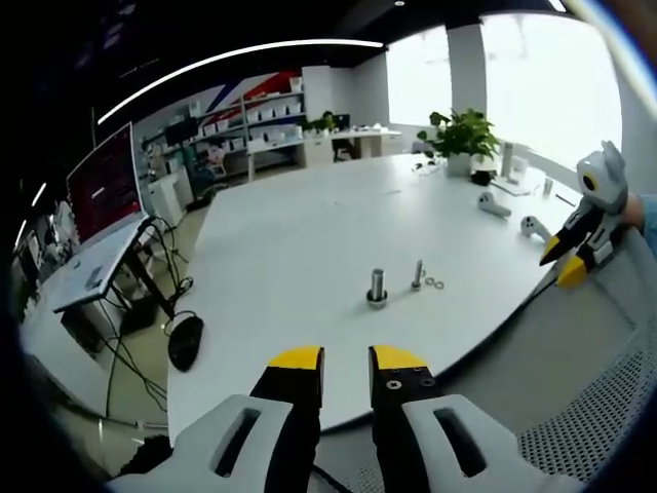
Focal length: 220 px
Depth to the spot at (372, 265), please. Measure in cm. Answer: It's roughly 44.5cm from the lens.
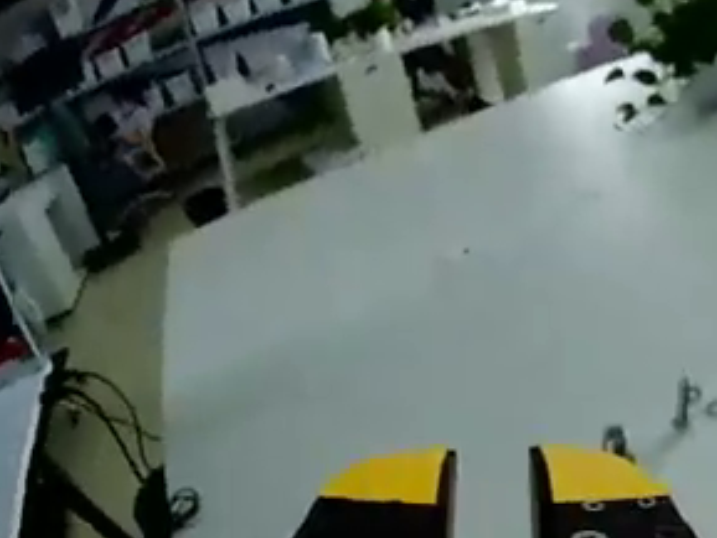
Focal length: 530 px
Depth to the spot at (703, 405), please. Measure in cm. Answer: It's roughly 39.1cm from the lens.
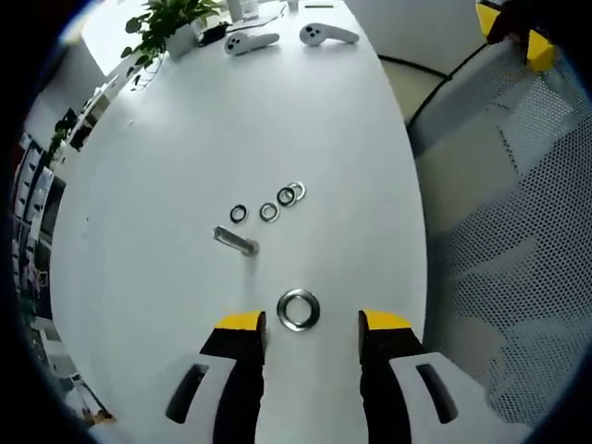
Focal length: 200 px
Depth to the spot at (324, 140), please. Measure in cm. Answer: It's roughly 20.6cm from the lens.
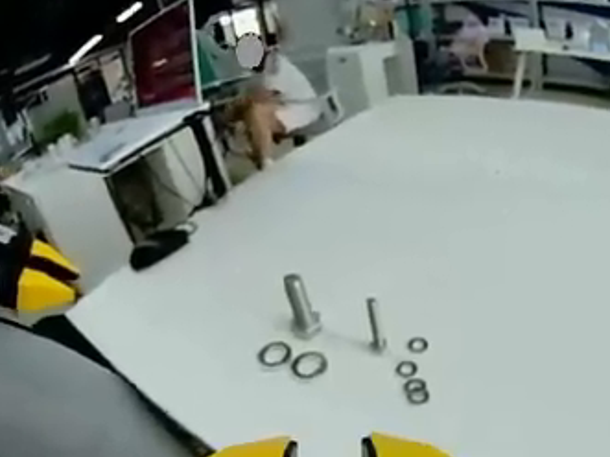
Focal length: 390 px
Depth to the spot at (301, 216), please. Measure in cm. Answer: It's roughly 62.5cm from the lens.
